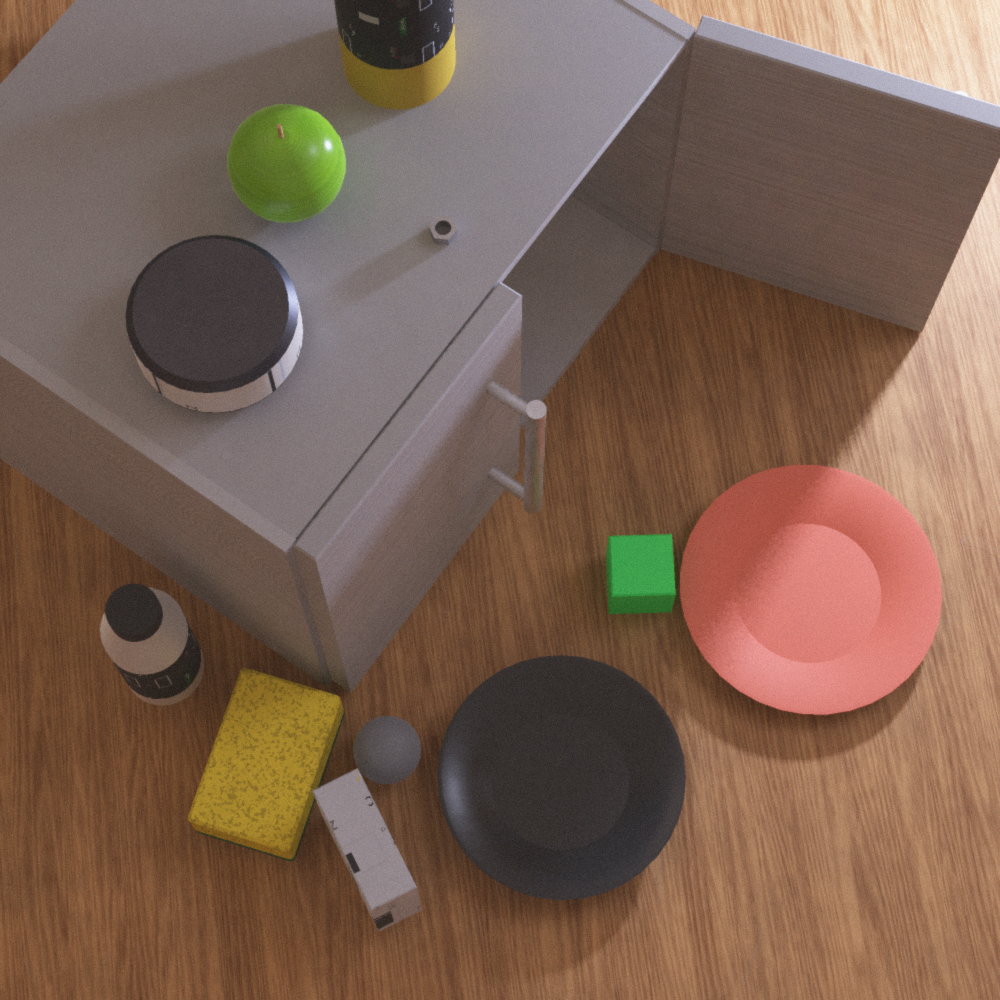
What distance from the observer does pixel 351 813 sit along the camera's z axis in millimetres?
1181

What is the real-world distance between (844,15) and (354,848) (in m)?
0.66

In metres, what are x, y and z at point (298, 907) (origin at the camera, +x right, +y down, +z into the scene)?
(-0.117, 0.237, 1.243)

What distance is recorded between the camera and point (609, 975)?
48.40 inches

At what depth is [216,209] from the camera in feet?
3.64

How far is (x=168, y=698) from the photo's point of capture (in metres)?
1.27

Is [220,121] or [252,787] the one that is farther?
[252,787]

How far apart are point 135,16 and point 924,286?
0.50 meters

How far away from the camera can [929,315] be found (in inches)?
52.68

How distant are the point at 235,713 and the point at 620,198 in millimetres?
402

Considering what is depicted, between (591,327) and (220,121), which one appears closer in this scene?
(220,121)

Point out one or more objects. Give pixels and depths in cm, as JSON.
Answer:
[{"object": "nut", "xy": [443, 223], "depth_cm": 110.1}, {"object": "plate", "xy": [810, 589], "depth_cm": 130.3}]

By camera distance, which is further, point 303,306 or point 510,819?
point 510,819

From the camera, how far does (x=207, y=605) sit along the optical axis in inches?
51.36

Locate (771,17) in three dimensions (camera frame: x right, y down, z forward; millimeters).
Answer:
(183, -326, 1444)

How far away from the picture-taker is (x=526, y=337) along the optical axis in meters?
1.36

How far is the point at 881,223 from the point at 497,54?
0.26 metres

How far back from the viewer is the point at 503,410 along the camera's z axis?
120.2 cm
